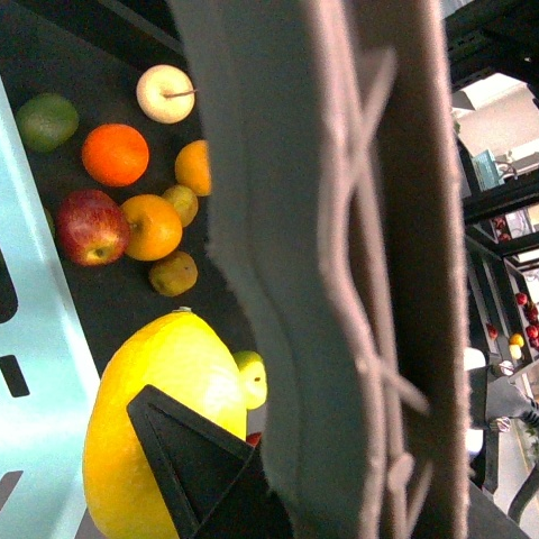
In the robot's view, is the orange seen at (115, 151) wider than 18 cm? no
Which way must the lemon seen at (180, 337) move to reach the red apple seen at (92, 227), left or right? left
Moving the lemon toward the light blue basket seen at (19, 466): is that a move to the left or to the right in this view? left
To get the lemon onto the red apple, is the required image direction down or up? up
